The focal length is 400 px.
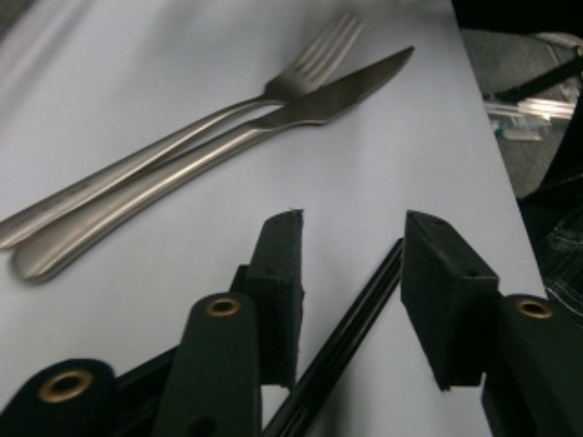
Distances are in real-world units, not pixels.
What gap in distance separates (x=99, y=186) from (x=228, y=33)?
0.420ft

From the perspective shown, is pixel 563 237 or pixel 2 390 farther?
pixel 563 237

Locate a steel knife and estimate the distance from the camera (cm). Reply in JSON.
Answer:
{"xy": [206, 155], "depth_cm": 17.6}

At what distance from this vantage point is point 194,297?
14.3 centimetres

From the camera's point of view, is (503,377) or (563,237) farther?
(563,237)

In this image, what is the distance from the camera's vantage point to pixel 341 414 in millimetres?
122

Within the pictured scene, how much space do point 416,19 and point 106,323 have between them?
25.3 centimetres

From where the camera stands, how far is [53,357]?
0.13m

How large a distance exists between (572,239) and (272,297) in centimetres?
25.7

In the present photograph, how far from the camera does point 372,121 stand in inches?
7.85

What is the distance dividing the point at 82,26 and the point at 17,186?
11.9 centimetres

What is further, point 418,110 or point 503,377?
point 418,110

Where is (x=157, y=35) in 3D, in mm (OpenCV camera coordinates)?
(-77, -106, 234)

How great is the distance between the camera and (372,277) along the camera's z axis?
0.489ft

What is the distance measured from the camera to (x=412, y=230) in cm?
9.1

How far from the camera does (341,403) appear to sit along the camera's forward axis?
124 millimetres

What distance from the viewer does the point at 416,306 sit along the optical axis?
89 mm

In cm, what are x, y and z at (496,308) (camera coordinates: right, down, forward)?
(3.7, 1.6, 6.9)
